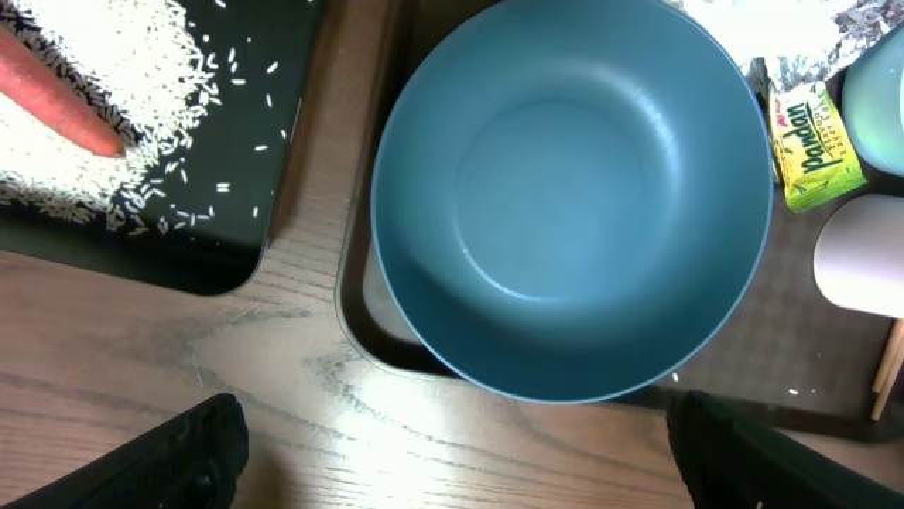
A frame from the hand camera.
What's the offset between my fingertips and the yellow-green wrapper, per axis of my own frame in m? Leave out the unit. Use signs: + is right and down and forward. -> [0.212, -0.005, 0.193]
I'm teleoperating. How do I nudge the gripper in its own frame to get to the carrot in m? Leave out the unit. Positive means right and down and forward. -> [-0.193, -0.051, 0.150]
Relative to where the hand is now, is the shallow black rectangular tray at (798,345) left or right? -> right
How far must the end effector move forward until its tips are level with the shallow black rectangular tray at (798,345) in m? Leave out the unit. -> 0.178
